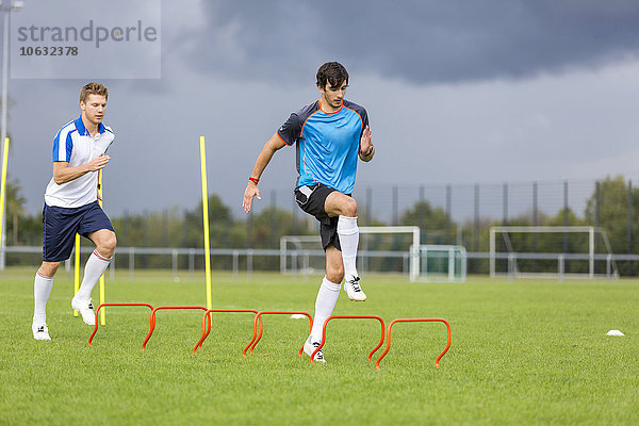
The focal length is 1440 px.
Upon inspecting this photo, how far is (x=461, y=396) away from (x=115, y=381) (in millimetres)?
2331

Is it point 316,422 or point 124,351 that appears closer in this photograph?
point 316,422

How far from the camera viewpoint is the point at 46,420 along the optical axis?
748 cm

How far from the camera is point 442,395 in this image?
880cm

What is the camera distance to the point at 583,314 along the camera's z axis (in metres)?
23.4

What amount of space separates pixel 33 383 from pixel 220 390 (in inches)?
52.6

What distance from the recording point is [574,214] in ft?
244

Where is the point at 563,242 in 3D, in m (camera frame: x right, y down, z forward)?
(12.61, 1.51, 74.37)

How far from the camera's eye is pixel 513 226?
253 ft

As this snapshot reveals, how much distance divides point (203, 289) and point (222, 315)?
19753mm

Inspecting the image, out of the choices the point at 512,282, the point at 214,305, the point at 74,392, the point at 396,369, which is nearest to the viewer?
the point at 74,392

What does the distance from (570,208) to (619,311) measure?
50.6 meters

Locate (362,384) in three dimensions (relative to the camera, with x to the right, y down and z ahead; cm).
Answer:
(28, 113, 943)

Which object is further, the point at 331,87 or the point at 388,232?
the point at 388,232

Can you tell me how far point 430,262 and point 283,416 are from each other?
2312 inches

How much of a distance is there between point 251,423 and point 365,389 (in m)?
1.93

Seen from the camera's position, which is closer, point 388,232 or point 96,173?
point 96,173

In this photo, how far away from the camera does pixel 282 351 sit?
42.4 ft

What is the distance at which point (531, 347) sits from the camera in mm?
14281

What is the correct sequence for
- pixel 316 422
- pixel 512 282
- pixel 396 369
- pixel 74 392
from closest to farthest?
1. pixel 316 422
2. pixel 74 392
3. pixel 396 369
4. pixel 512 282

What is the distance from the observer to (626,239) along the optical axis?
70.7 metres

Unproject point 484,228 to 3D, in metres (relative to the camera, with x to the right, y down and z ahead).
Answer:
(8.95, 0.84, 78.44)

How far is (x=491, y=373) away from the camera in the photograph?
10.7m
